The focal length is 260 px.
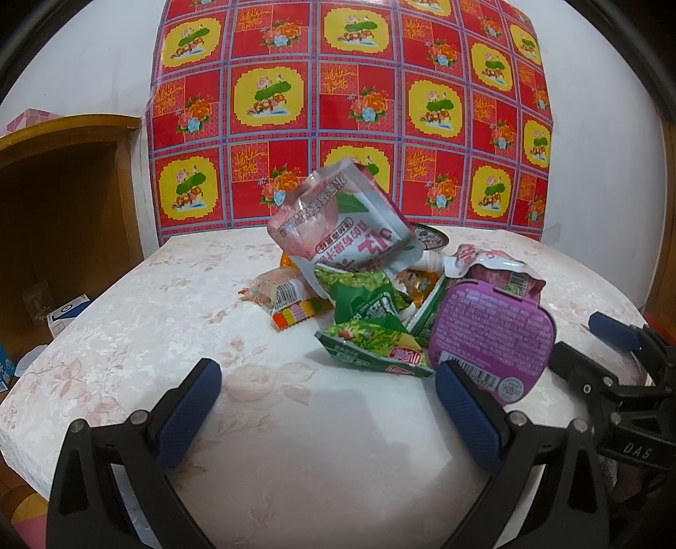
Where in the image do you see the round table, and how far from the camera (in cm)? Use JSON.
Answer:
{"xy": [296, 444], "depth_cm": 8.5}

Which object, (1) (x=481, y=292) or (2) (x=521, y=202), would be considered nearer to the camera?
(1) (x=481, y=292)

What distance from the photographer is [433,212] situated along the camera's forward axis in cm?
44.7

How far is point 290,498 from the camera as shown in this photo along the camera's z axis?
64 millimetres

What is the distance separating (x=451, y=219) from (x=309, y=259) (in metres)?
0.42

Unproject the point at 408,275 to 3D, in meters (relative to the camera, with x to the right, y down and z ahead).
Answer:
(0.060, -0.009, 0.186)

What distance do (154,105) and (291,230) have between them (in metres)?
0.43

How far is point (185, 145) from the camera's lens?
1.115 feet

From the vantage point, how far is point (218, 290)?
0.20 m

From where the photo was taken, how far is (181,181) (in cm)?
36.8

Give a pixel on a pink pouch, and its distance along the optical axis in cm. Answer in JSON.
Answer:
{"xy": [347, 224], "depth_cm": 13.2}

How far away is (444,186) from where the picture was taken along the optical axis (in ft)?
1.40

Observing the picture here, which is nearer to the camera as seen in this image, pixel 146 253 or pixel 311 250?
pixel 311 250

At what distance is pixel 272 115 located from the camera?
341mm

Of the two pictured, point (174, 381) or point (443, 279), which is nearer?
point (174, 381)

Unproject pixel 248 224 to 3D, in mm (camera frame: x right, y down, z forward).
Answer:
(-138, -110, 421)

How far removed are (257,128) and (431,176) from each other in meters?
0.32

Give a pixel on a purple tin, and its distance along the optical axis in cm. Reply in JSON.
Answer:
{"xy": [490, 334], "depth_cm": 9.3}

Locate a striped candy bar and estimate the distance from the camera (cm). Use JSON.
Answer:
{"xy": [296, 315], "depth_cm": 15.6}

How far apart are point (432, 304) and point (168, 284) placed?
223 millimetres

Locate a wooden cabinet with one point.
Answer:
(64,203)

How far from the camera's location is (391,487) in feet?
0.22
